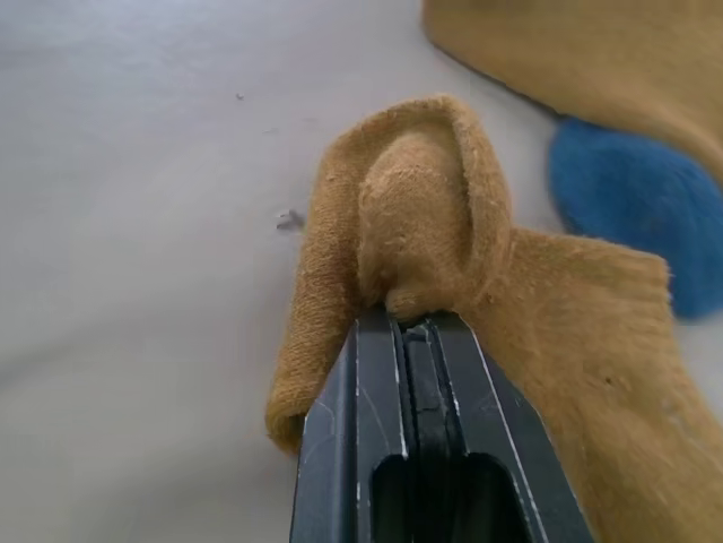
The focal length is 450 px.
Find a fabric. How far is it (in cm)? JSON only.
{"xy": [410, 231], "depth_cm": 9.0}
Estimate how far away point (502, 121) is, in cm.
16.0
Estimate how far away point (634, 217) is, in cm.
12.5
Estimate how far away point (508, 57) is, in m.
0.166
